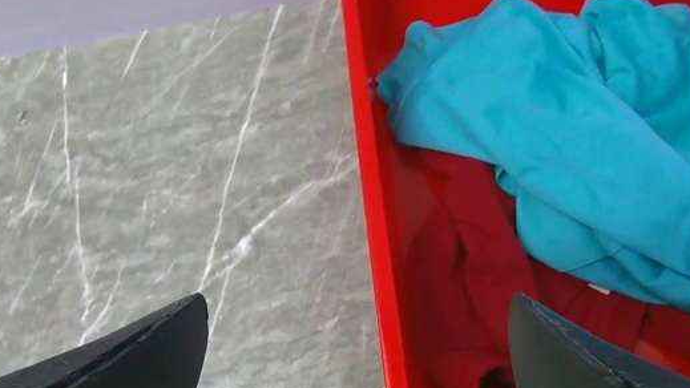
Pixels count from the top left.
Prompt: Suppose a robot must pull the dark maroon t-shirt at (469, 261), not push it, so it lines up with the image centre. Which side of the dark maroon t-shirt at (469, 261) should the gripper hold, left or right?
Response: left

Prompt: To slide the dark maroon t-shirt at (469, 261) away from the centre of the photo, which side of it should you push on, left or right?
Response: left

